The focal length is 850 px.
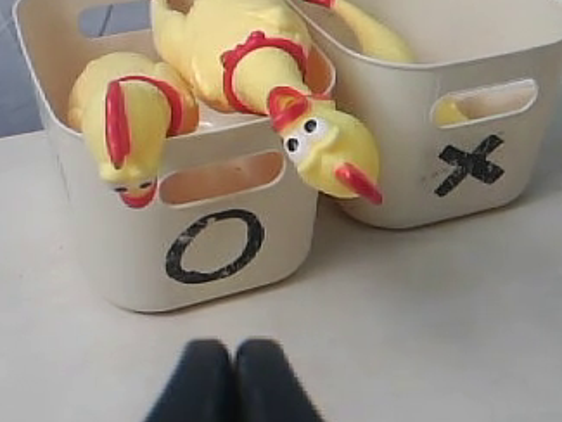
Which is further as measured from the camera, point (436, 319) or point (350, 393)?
point (436, 319)

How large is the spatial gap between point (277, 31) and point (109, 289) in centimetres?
20.1

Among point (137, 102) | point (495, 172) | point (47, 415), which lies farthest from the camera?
point (495, 172)

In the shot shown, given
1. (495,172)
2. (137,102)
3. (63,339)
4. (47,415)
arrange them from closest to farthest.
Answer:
(137,102) → (47,415) → (63,339) → (495,172)

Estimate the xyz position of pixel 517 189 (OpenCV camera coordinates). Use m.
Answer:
(0.177, -0.017, 0.652)

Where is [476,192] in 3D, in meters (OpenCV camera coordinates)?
(0.142, -0.014, 0.632)

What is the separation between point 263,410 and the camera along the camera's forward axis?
0.095 m

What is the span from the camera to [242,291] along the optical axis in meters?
0.582

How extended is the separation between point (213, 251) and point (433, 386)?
6.10 inches

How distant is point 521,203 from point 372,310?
0.564 ft

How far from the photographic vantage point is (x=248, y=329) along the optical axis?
0.555 meters

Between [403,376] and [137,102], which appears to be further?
[403,376]

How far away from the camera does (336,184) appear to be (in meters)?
0.372

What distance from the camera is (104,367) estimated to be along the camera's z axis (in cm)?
52.7

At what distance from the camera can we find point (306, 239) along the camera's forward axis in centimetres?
58.3

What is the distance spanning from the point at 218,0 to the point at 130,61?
7.2 cm

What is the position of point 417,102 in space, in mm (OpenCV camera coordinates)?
(87, -70, 551)

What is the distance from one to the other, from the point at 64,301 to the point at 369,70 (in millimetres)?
254

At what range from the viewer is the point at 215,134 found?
470 mm

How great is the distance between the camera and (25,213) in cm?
64.4

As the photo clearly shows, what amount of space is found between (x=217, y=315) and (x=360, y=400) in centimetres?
11.1

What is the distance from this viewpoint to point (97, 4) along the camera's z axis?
66.2 cm

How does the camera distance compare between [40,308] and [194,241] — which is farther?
[40,308]
